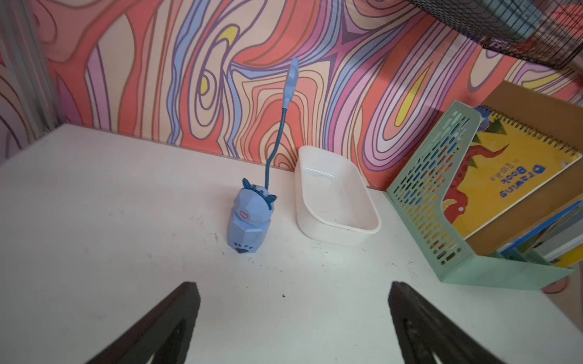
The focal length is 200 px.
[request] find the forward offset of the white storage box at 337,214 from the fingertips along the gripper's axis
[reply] 31.8 centimetres.
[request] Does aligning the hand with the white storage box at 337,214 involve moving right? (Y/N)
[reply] Y.
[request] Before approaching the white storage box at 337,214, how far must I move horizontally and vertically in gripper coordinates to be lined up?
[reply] 10.2 centimetres right / 18.8 centimetres down.
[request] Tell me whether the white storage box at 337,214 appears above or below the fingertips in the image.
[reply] Above.
